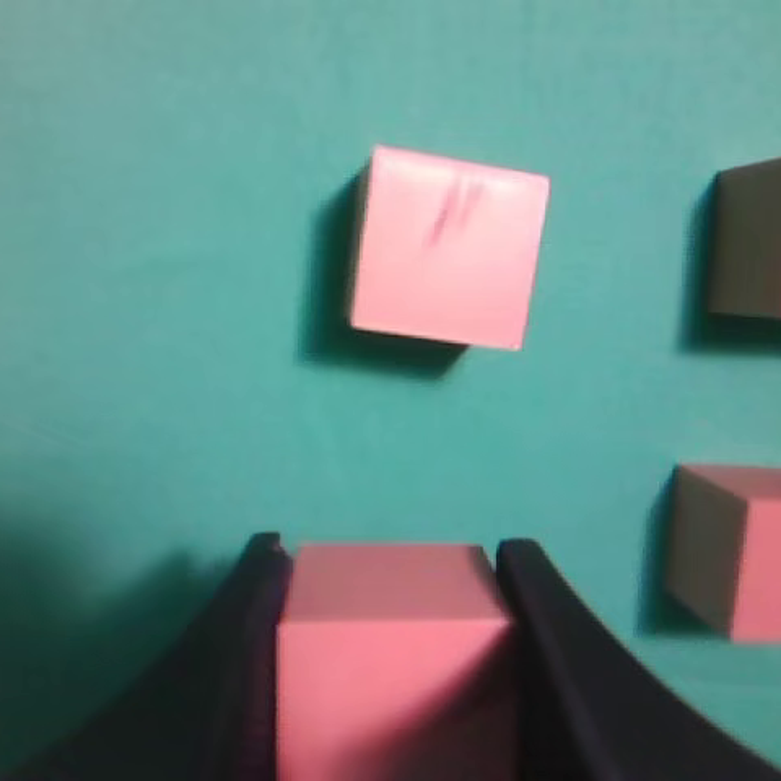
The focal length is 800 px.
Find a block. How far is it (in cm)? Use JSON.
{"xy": [451, 228], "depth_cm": 12.7}
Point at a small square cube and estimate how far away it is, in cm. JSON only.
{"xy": [776, 549], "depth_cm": 14.9}
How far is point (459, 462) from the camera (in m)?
0.168
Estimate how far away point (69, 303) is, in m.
0.153
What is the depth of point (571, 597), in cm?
9.9
